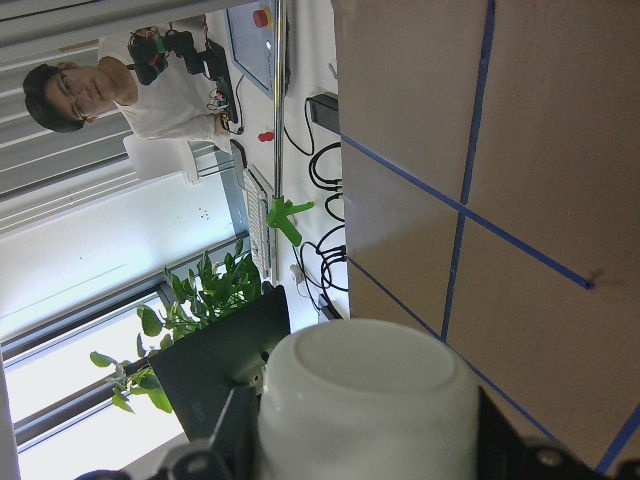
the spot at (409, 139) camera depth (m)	0.56
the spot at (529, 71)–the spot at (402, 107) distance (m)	0.18
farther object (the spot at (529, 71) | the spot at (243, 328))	spot at (243, 328)
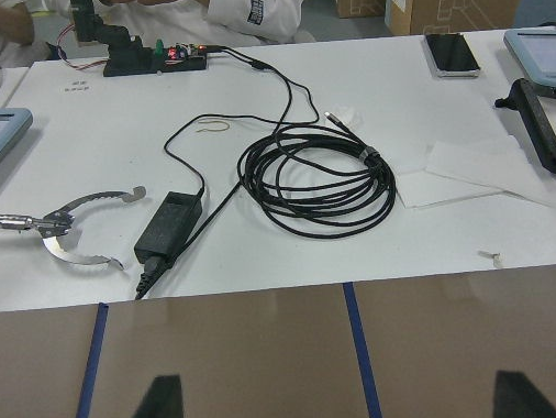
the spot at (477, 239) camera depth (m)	0.63
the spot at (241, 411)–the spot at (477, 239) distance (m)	0.37
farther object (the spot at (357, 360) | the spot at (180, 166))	spot at (180, 166)
